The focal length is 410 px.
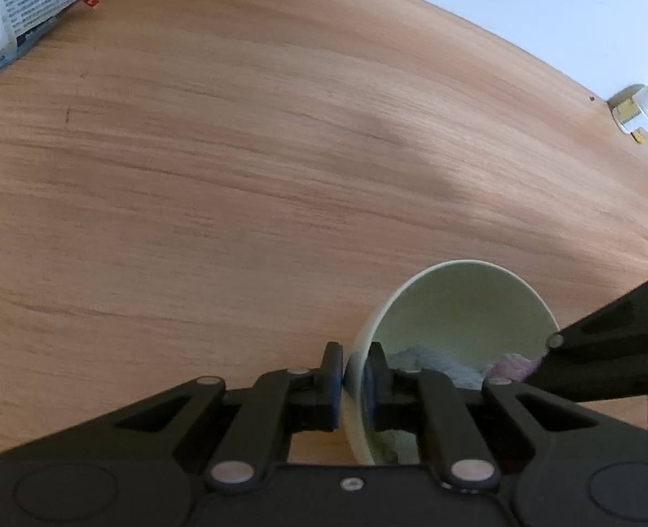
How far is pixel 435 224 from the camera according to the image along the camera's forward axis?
25.6 cm

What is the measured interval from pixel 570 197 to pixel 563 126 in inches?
3.49

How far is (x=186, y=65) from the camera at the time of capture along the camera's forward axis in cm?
22.9

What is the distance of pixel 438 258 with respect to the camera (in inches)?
9.82

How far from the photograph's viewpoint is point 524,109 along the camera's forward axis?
334 mm

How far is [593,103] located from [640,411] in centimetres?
36.2

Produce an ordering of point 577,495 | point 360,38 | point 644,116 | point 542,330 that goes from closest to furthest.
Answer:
point 577,495, point 542,330, point 360,38, point 644,116

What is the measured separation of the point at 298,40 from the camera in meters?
0.264

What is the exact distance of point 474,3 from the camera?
1.081 ft

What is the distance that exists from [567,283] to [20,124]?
39.6 cm

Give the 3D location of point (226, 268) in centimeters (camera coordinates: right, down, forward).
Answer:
(-4.9, 0.2, 20.4)

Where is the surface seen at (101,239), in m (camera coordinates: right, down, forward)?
(-0.112, -0.011, 0.185)

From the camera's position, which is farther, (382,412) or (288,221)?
(288,221)

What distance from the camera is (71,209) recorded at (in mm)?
183

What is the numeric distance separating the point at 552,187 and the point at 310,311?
0.245 m

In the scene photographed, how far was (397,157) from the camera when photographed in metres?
0.261

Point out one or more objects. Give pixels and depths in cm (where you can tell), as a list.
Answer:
- cloth (436, 364)
- pale green bowl (470, 298): 18.3 cm

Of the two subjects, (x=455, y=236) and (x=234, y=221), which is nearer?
(x=234, y=221)
